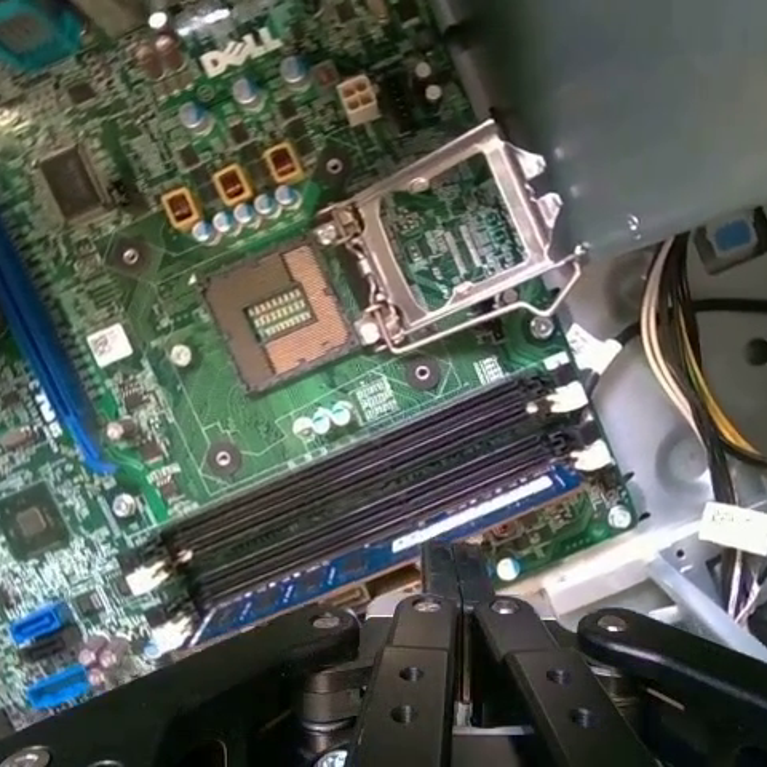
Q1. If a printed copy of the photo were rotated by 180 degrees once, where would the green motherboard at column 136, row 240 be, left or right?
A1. Right.

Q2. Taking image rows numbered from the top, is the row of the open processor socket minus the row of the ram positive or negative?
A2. Negative.

